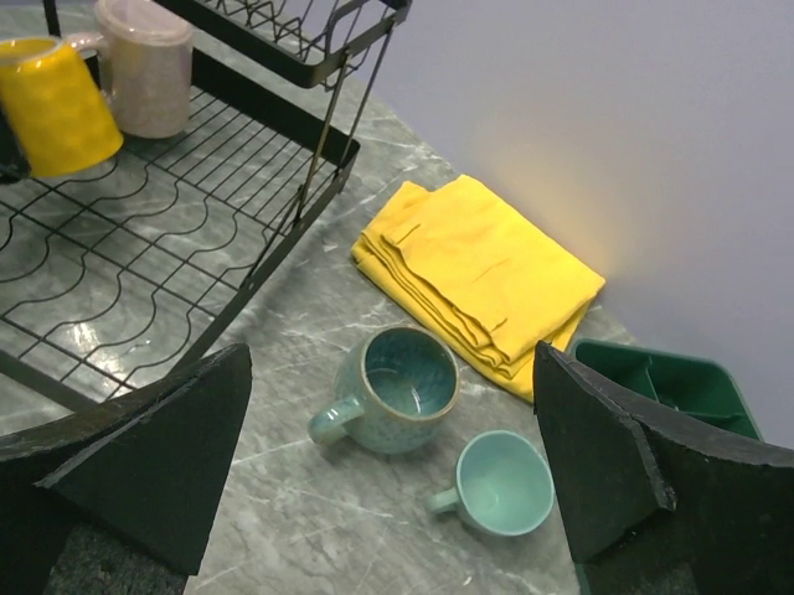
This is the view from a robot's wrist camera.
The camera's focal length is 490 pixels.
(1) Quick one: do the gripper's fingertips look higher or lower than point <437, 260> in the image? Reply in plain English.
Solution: In the image, the gripper's fingertips appear lower than point <437, 260>.
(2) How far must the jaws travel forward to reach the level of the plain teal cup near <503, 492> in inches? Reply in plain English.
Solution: Along where the gripper points, the separation between its tips and the plain teal cup near <503, 492> is 2.7 inches.
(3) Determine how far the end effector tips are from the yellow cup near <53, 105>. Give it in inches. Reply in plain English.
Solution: The separation between the fingertips and the yellow cup near <53, 105> measures 15.4 inches.
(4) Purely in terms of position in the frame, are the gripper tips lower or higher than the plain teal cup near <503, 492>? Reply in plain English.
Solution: The gripper tips are higher in the frame.
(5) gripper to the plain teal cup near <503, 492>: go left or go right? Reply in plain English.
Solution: To reach the plain teal cup near <503, 492>, the hand has to go right.
